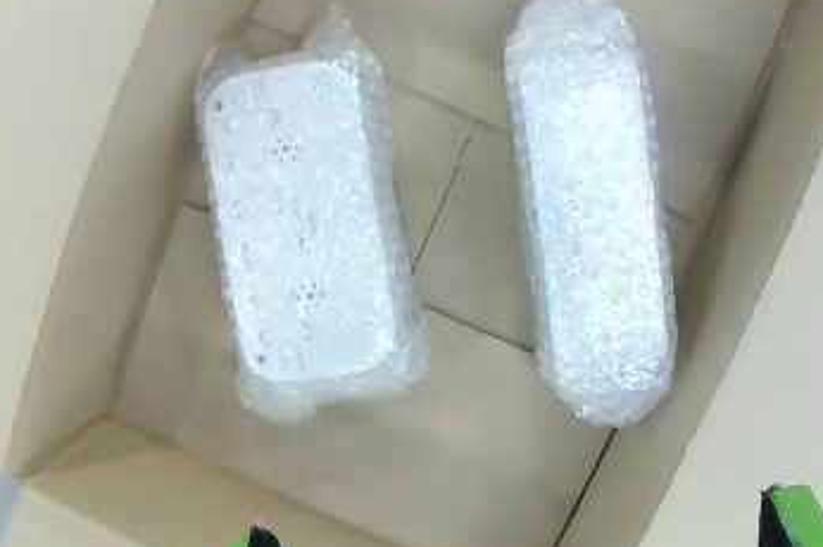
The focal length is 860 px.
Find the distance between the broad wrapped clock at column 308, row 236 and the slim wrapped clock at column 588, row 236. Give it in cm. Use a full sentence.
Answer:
Taking depth into account, the broad wrapped clock at column 308, row 236 and the slim wrapped clock at column 588, row 236 are 11.8 cm apart.
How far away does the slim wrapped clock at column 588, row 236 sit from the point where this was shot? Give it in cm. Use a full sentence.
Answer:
The distance from the camera to the slim wrapped clock at column 588, row 236 is 33.6 cm.
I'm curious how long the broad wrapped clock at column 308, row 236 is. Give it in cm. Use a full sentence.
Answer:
Based on the photo, the length of the broad wrapped clock at column 308, row 236 is estimated at 15.3 cm.
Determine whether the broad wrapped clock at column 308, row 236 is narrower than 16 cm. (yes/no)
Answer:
yes
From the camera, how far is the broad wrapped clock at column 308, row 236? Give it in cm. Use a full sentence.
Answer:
The camera is separated from the broad wrapped clock at column 308, row 236 by 36.2 cm.
